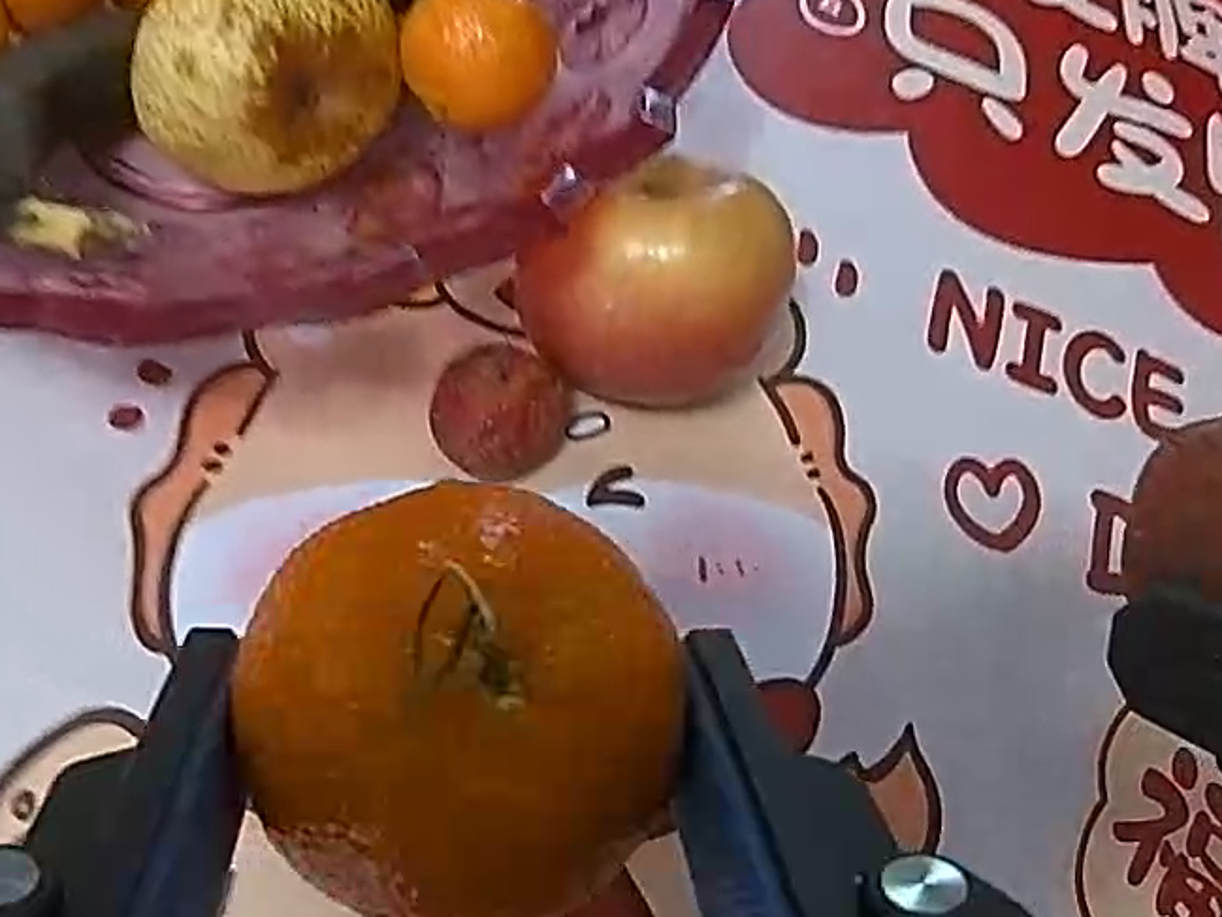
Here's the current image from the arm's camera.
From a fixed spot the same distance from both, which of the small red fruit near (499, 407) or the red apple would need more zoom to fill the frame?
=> The small red fruit
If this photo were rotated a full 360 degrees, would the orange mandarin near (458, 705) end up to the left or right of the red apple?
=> Left
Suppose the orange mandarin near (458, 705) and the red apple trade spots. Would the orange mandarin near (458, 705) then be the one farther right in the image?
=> Yes
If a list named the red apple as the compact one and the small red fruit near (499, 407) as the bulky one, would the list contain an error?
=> Yes
